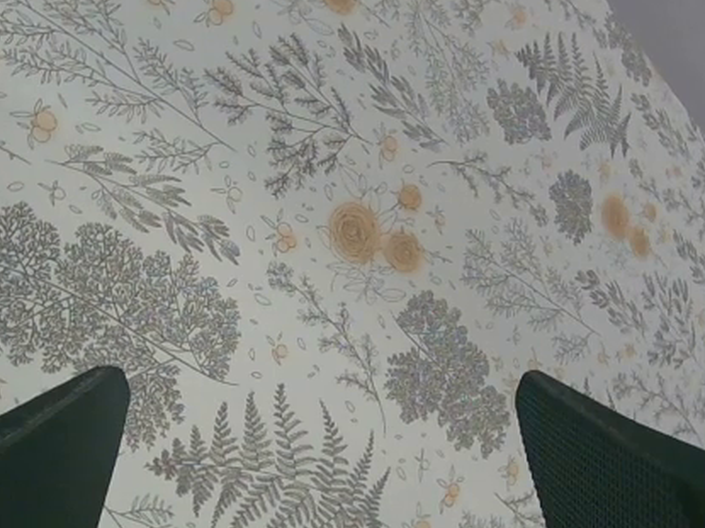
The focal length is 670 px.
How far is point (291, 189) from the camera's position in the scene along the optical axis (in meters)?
0.406

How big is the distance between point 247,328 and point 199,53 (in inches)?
6.25

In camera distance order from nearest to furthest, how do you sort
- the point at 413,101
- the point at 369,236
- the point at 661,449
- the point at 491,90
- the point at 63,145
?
the point at 661,449, the point at 63,145, the point at 369,236, the point at 413,101, the point at 491,90

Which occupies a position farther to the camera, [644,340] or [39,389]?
[644,340]

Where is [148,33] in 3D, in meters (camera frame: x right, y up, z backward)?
(-0.111, 0.126, -0.365)

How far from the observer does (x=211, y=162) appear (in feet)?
1.236

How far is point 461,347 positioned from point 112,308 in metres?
0.243

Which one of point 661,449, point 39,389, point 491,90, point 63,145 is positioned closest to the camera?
point 661,449

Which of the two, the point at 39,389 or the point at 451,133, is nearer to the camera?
the point at 39,389

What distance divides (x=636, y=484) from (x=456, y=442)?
1.230 ft

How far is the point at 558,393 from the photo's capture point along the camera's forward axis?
126mm

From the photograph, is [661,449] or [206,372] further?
[206,372]

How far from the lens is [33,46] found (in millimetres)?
328

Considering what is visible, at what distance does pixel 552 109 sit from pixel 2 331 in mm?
452

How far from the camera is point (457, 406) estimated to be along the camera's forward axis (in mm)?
460

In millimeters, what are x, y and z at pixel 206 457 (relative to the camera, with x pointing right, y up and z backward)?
(-79, -104, -350)

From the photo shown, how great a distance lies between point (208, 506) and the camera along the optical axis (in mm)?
346

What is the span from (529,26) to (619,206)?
0.176 metres

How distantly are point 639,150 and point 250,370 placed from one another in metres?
0.451

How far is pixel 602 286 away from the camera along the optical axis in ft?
1.889

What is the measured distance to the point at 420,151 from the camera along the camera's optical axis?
473 millimetres

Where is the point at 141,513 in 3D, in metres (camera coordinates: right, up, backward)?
(-0.107, -0.126, -0.325)

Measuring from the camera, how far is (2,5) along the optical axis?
12.71 inches
